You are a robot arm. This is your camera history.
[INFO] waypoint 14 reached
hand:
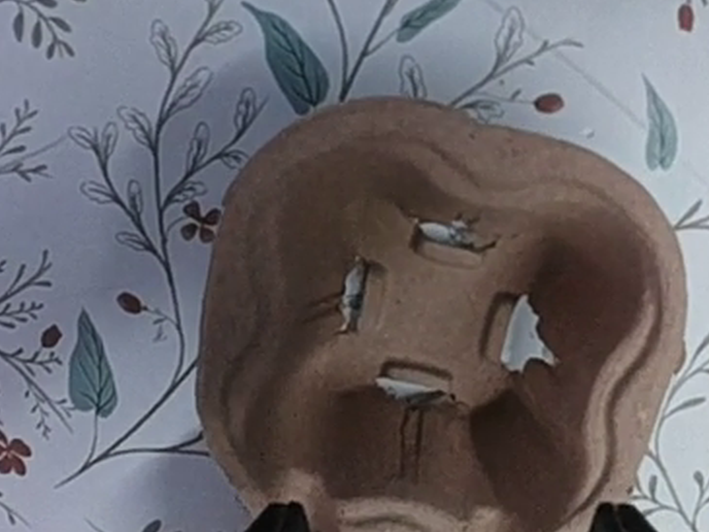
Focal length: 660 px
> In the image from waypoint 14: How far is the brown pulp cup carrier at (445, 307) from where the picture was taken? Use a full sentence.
The distance between the lens and the brown pulp cup carrier at (445, 307) is 0.180 metres.
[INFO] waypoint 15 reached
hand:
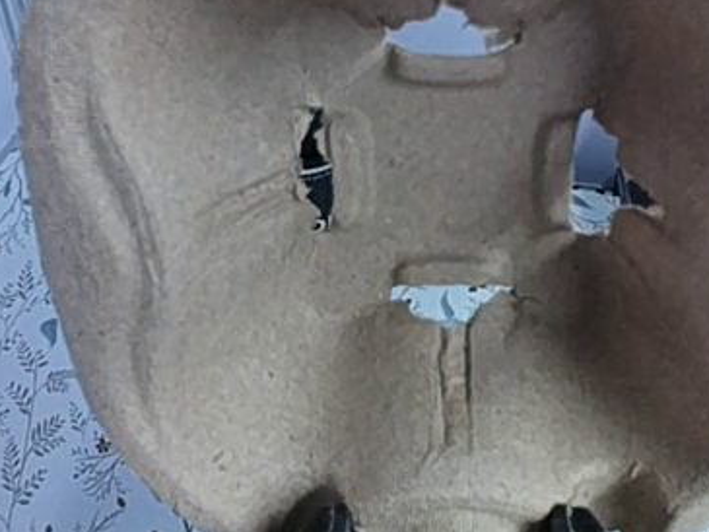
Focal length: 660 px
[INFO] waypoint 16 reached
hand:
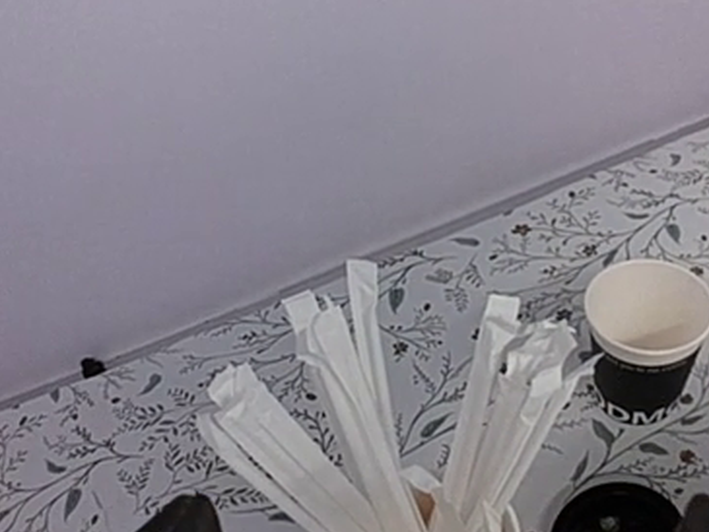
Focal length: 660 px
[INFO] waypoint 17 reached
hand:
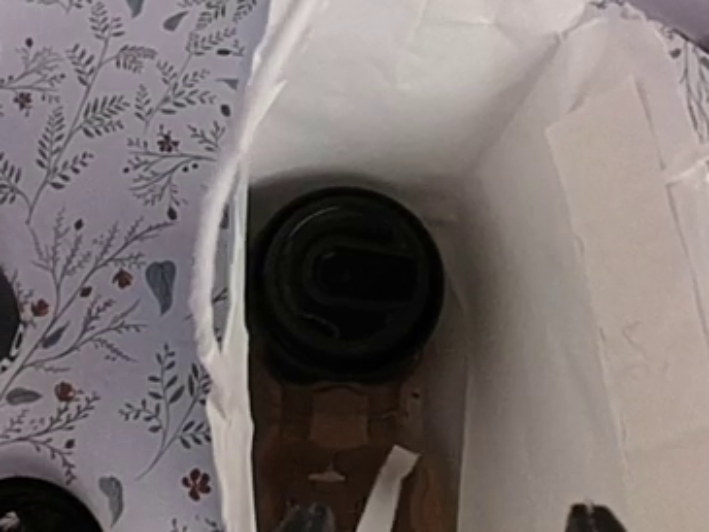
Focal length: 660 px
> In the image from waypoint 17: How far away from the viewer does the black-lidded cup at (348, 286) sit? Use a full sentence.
Measured from the camera, the black-lidded cup at (348, 286) is 0.288 metres away.
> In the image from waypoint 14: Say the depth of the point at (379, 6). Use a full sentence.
The depth of the point at (379, 6) is 0.169 metres.
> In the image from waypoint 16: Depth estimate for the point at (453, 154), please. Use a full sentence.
From where the picture was taken, the point at (453, 154) is about 0.653 metres away.
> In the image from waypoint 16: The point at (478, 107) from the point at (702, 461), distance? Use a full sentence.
The segment joining the point at (478, 107) and the point at (702, 461) has a length of 0.391 metres.
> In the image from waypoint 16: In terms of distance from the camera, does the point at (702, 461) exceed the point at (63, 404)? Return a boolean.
false
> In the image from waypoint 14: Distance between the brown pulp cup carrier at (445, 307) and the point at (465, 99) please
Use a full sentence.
In the real scene, the brown pulp cup carrier at (445, 307) and the point at (465, 99) are separated by 0.057 metres, point to point.
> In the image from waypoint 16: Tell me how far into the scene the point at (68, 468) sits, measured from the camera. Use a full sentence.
In camera coordinates, the point at (68, 468) has a depth of 0.533 metres.
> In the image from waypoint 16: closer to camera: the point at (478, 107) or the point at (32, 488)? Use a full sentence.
Of the point at (478, 107) and the point at (32, 488), nearest the camera position is the point at (32, 488).
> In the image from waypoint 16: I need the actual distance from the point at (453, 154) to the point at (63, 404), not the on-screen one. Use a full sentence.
The estimated distance from the point at (63, 404) to the point at (453, 154) is 0.458 metres.
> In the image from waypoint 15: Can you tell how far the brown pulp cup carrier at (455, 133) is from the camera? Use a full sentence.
The z-distance from the camera to the brown pulp cup carrier at (455, 133) is 0.100 metres.
